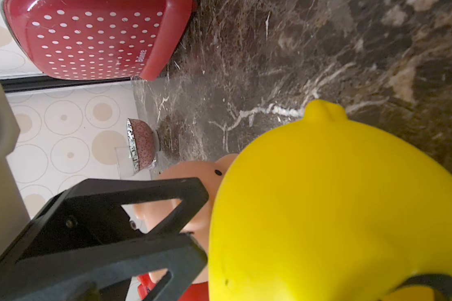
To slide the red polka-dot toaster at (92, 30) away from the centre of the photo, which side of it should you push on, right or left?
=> Right
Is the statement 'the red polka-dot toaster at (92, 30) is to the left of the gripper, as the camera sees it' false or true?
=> True
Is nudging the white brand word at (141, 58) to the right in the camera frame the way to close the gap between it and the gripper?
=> Yes
